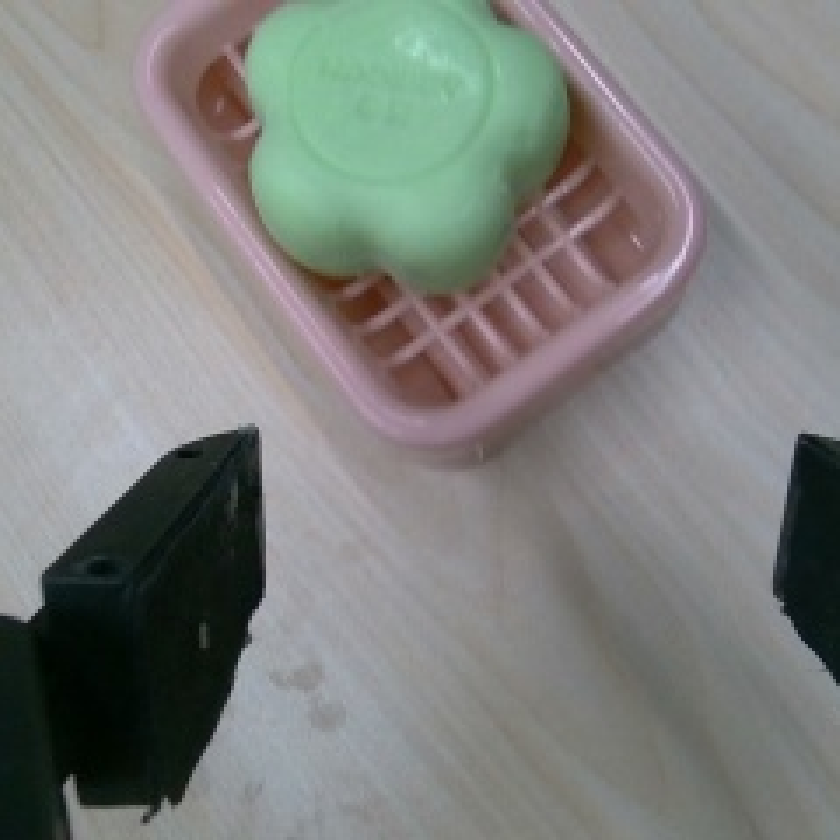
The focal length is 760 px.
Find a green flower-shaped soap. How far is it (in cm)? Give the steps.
Position in the image: (407, 138)
Endpoints: (253, 148), (561, 148)
Apparent size = 561 - 253 = 308 px
Real size ≈ 6.0 cm
Distance = focal length * real size / apparent size = 760 * 6.0 / 308 = 14.8 cm
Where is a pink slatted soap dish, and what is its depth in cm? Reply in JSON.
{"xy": [547, 358], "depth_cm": 15.3}
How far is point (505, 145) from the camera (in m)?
0.142
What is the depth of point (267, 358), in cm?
19.3
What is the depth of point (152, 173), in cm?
20.2
